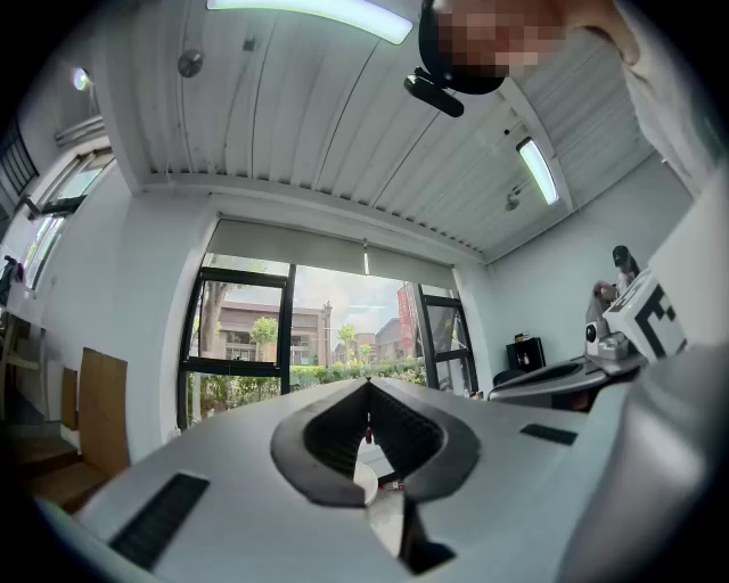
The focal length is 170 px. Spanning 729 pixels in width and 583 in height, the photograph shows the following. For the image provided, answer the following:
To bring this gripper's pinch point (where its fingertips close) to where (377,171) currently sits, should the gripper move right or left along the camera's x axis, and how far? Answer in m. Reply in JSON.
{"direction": "right", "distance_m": 0.129}

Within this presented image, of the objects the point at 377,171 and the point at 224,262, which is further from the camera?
the point at 377,171

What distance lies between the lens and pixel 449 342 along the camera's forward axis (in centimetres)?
238.4

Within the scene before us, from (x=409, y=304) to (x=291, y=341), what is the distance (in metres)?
1.502

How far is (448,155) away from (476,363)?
9.067 ft

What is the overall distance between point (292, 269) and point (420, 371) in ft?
6.263

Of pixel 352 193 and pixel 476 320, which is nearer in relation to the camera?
pixel 352 193

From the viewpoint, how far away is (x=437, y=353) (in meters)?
2.021

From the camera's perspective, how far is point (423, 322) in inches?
83.35

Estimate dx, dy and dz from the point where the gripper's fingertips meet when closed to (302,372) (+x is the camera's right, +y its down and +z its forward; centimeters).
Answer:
(-55.8, 65.1, 127.8)

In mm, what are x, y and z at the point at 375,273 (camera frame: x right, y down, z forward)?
(125, -231, 2015)

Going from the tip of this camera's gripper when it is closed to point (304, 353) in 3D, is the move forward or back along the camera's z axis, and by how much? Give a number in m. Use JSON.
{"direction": "forward", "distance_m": 1.346}

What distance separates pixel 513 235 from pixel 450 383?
2.876 metres

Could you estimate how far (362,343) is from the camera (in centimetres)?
174.5

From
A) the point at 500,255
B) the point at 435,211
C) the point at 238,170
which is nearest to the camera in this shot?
the point at 238,170

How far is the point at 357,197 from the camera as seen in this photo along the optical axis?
6.147ft

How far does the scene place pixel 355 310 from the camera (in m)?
1.829

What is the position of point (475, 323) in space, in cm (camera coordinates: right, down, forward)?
(169.2, 46.9, 233.8)

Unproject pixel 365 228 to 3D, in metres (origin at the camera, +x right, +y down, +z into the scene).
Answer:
(0.004, -0.775, 1.964)

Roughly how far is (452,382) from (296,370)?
223.8cm

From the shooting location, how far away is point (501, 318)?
264.0 cm

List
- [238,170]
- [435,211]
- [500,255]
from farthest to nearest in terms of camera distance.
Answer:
[500,255] > [435,211] > [238,170]

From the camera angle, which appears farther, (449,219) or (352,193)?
(449,219)

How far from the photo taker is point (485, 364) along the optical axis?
6.784 ft

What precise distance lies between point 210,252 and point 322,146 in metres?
1.471

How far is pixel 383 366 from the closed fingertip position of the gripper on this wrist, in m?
1.822

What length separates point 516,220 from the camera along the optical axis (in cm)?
222.3
